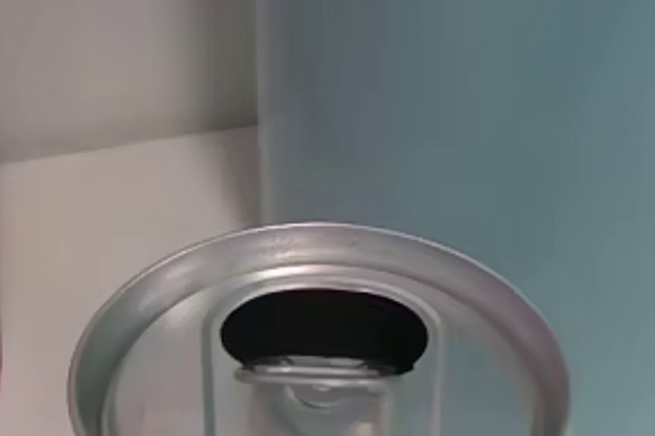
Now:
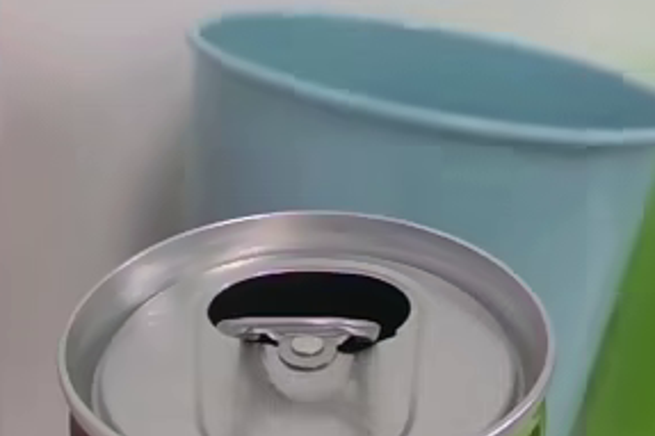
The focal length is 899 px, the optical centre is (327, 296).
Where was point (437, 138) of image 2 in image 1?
out of view
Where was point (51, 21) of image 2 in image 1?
out of view
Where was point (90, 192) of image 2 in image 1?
out of view
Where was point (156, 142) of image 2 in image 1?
out of view
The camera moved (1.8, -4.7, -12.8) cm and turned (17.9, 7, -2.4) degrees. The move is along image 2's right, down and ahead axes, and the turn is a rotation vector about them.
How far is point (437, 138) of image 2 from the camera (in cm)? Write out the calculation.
Same point in image 1: out of view, so can't triangulate
Depth ≈ 23.1 cm
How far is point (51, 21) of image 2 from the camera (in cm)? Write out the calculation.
Same point in image 1: out of view, so can't triangulate
Depth ≈ 33.5 cm
